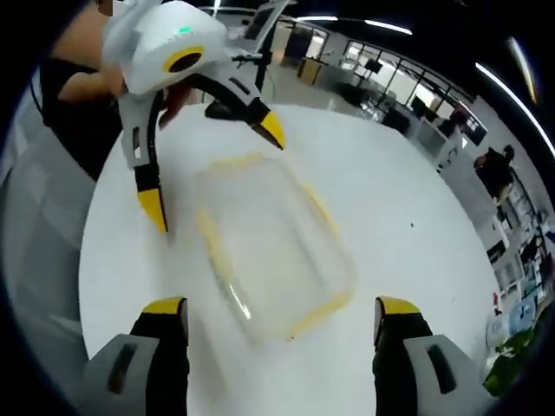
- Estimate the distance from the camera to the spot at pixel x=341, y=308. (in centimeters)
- About 19.3 cm from the camera.
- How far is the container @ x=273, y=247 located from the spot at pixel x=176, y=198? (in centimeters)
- About 15.1 cm apart.
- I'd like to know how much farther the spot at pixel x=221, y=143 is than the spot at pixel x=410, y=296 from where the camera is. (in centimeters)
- 10.5 cm more distance.
